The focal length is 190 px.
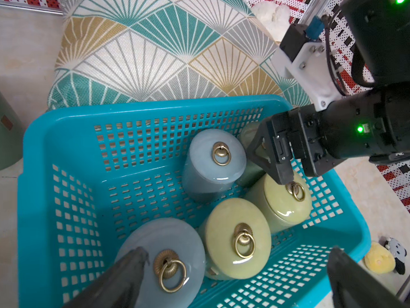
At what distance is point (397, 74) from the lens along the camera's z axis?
0.100 m

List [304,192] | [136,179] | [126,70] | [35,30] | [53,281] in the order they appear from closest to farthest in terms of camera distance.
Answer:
[53,281] → [126,70] → [304,192] → [136,179] → [35,30]

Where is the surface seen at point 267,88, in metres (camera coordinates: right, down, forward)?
(0.112, -0.109, 0.323)

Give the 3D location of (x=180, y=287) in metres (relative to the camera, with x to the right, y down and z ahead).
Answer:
(-0.019, 0.107, 0.171)

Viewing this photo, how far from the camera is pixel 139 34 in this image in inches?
9.32

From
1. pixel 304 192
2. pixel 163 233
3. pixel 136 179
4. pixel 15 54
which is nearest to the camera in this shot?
pixel 163 233

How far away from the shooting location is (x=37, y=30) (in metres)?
0.393

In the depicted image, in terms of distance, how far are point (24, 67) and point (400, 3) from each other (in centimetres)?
47.1

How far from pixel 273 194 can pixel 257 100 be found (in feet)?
0.490

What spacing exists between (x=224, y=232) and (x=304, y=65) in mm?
188

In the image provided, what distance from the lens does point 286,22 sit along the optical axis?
1.636 ft

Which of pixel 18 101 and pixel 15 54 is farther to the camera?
pixel 15 54

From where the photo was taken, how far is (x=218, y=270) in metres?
0.200

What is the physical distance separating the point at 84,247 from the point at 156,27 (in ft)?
0.792

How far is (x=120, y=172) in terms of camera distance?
0.978 feet

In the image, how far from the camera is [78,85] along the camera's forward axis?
21.6 centimetres

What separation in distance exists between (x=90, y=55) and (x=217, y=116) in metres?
0.163

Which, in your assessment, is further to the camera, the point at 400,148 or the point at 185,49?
the point at 185,49

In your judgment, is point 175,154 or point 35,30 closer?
point 175,154

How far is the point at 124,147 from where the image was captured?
26.8cm

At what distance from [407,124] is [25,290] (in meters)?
0.279

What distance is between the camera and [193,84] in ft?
0.873

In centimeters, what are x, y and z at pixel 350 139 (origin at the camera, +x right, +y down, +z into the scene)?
(12.8, -1.2, 15.1)
